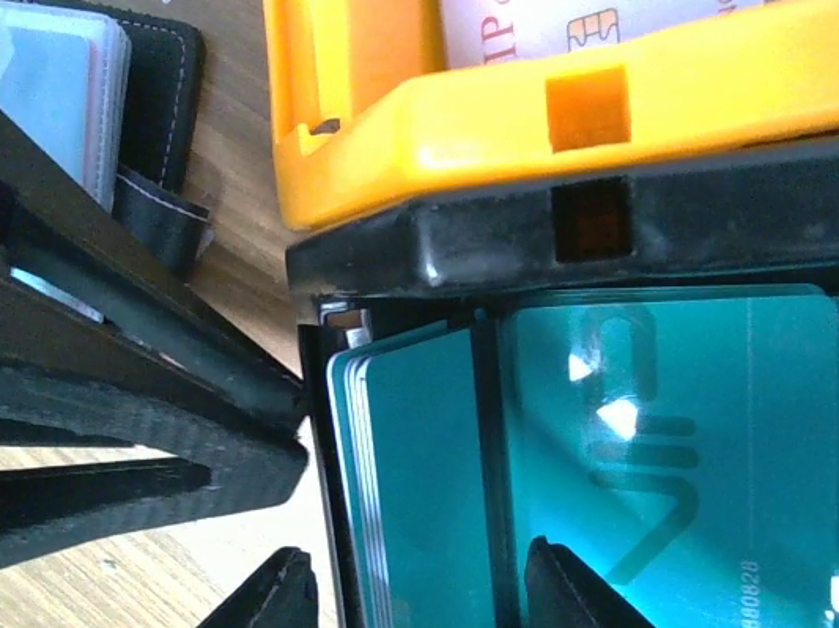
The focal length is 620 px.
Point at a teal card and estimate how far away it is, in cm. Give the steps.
Location: (671, 424)
Edge pixels: (515, 517), (835, 517)
Apparent size = 835 - 515 = 320 px
Actual size ≈ 5.1 cm
Depth = focal length · actual size / apparent size = 620 · 5.1 / 320 = 9.9 cm
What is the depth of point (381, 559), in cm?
9.1
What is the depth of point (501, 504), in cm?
11.2
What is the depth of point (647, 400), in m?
0.102
